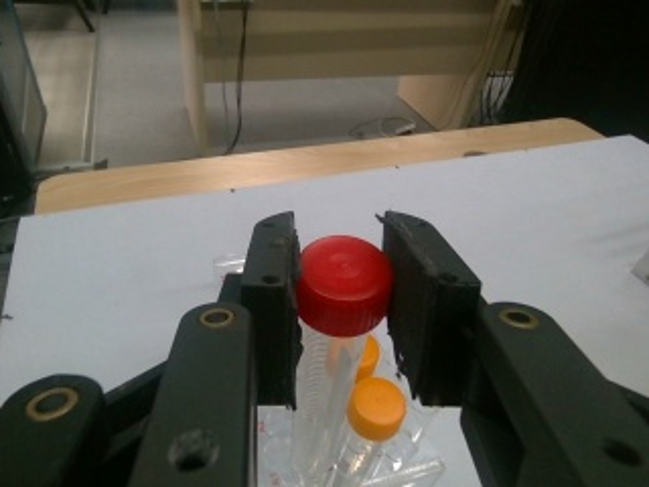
Which is farther away in this picture, the surface at 45,354 or the surface at 633,285? the surface at 633,285
What's the range from the camera to the surface at 512,396? 6 centimeters
Work out which of the surface at 621,236 and the surface at 372,169 is closer to the camera. the surface at 621,236
Work out which of the surface at 370,53 and the surface at 76,191 is closer to the camera. the surface at 76,191
Between the surface at 45,354 and the surface at 370,53, what's the distance? 158 centimeters
